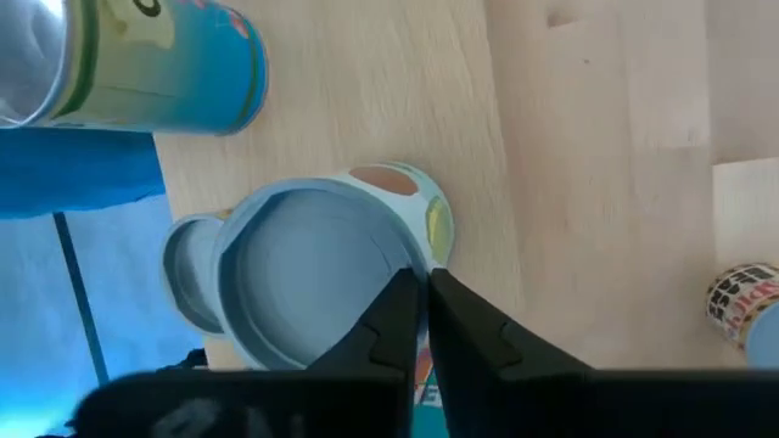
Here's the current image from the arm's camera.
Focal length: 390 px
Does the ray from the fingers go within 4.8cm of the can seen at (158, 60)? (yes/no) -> no
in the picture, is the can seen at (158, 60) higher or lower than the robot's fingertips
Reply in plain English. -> The can seen at (158, 60) is higher in the picture.
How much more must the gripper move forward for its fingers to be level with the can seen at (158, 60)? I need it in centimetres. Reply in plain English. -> The forward distance from the fingertips along the tool axis to the can seen at (158, 60) is 5.4cm.
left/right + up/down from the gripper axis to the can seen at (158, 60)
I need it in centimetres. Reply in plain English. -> In the gripper frame, pointing the fingers straight at the can seen at (158, 60) calls for a shift of 9.2cm to the left and 5.9cm up.
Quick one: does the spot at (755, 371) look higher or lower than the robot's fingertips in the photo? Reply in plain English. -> In the photo, the spot at (755, 371) appears lower than the robot's fingertips.
